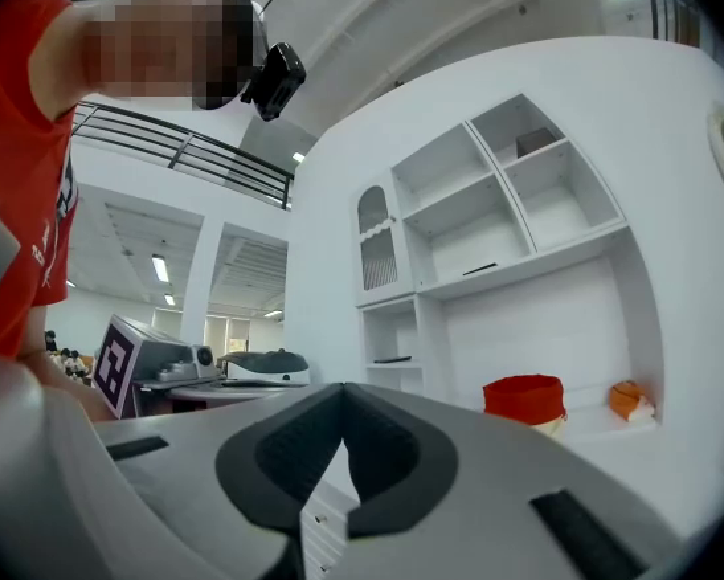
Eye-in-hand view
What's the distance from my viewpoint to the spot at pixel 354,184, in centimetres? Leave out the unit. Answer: 148
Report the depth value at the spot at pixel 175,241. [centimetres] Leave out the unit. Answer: 208
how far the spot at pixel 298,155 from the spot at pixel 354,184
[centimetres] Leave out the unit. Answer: 246
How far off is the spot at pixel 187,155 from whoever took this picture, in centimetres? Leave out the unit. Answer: 161
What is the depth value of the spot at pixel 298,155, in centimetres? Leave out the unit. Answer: 304
